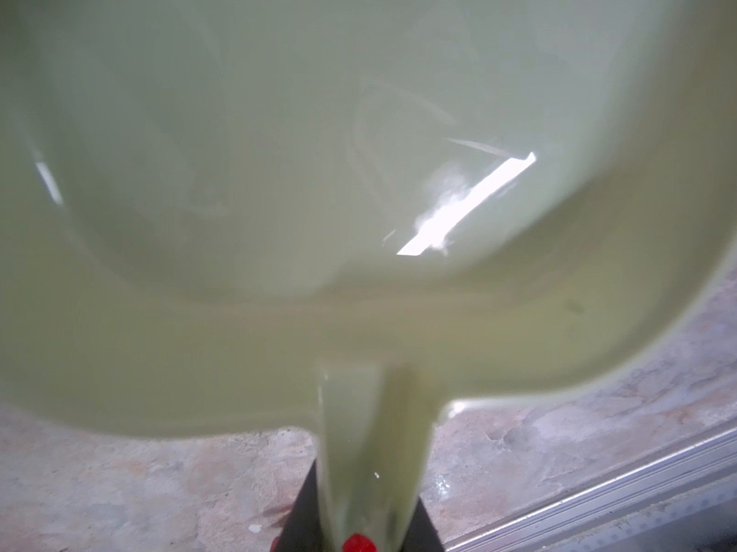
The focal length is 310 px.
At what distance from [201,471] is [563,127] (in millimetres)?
146

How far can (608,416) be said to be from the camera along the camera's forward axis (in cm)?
15.0

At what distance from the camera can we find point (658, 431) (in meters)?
0.17

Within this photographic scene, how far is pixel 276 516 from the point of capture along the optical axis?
0.452 feet

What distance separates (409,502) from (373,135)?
0.08 metres

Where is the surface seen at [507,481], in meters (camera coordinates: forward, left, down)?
(0.169, -0.076, 0.107)

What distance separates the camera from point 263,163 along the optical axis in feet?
0.21

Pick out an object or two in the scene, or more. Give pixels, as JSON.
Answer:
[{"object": "pale green dustpan", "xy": [355, 191]}]

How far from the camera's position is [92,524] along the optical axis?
0.11 meters

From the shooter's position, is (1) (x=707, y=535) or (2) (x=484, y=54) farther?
(1) (x=707, y=535)

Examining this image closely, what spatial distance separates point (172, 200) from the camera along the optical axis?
0.217 ft

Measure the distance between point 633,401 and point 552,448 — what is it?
42 millimetres

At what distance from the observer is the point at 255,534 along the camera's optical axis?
0.470 feet

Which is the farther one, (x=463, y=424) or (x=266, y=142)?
(x=463, y=424)

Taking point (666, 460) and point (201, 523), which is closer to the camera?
point (201, 523)

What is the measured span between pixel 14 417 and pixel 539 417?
0.19m

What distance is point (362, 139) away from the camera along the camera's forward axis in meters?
0.06

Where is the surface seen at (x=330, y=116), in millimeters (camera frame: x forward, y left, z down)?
(62, 8, -29)
